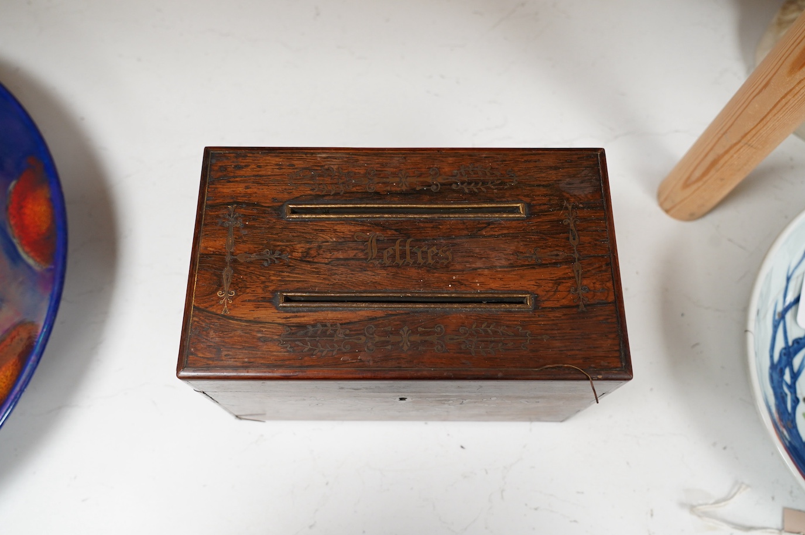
Comparing the rosewood box at [403, 283] and pixel [201, 44], the smaller distance from the camera belongs to the rosewood box at [403, 283].
Measured from the camera, the farther of pixel [188, 31] and pixel [786, 244] is pixel [188, 31].
Taking depth into account, the white string at [727, 524] and the rosewood box at [403, 283] are 238mm apart.
Relative to the camera, the white string sits at a depth of 406mm.
